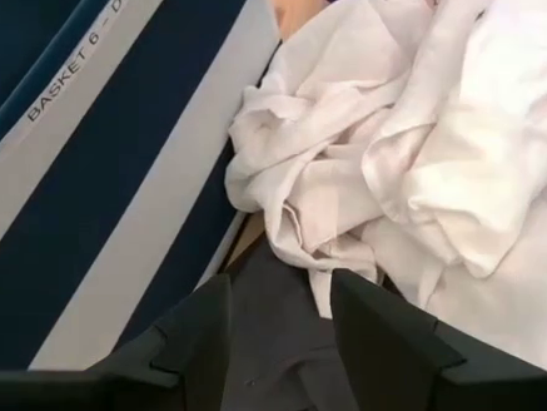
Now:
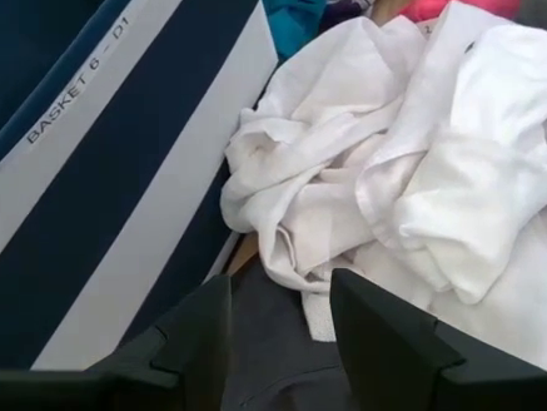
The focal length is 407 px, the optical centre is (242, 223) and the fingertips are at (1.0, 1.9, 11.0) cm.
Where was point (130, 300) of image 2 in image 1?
[132, 289]
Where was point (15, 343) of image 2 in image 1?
[15, 339]
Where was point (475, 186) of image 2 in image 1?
[485, 157]
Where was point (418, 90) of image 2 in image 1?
[426, 62]
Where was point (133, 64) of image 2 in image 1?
[134, 38]
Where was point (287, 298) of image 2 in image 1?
[294, 277]
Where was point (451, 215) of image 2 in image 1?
[461, 187]
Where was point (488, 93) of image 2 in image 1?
[499, 61]
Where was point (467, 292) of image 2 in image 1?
[477, 265]
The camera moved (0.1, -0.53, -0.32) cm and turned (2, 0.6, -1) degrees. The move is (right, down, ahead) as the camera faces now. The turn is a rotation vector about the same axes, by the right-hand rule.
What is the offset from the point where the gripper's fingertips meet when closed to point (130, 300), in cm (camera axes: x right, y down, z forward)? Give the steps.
Same point in image 1: (132, 289)
Lens distortion: small
Corrected for the turn = (132, 289) rotated by (-2, -0.6, 1) degrees = (125, 302)
Parallax in x = 125 − 130 = -5 px, too small to triangulate
Depth by eye ≈ 30.6 cm
Right of the camera = (x − centre x) × depth ÷ focal length = (130 − 242) × 30.6 ÷ 407 = -8.4 cm
Down from the camera = (y − centre y) × depth ÷ focal length = (300 − 223) × 30.6 ÷ 407 = 5.8 cm
Offset = (right, down, depth) − fingertips = (-8.4, 5.8, 30.6) − (1.0, 1.9, 11.0) = (-9.4, 3.9, 19.6) cm
Would the fingertips close on that exact spot? no
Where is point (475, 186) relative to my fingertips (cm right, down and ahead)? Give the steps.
Same point in image 1: (485, 157)
Lens distortion: small
Corrected for the turn = (485, 157) rotated by (-2, -0.6, 1) degrees = (479, 176)
Parallax in y = 176 − 186 = -10 px
Pixels from centre = 176 − 223 = -47 px
Depth = (focal length × move down − pixels from centre × move ahead) ÷ parallax = (407 × (-0.53) − (-47) × (-0.32)) ÷ (-10) = (-215.71 − 15.04) ÷ (-10) = -230.75 ÷ (-10) = 23.1 cm
Right of the camera ≈ 13.4 cm
Down from the camera ≈ -2.1 cm
Offset = (right, down, depth) − fingertips = (13.4, -2.1, 23.1) − (1.0, 1.9, 11.0) = (12.4, -4.0, 12.1) cm
Would the fingertips close on that exact spot? no
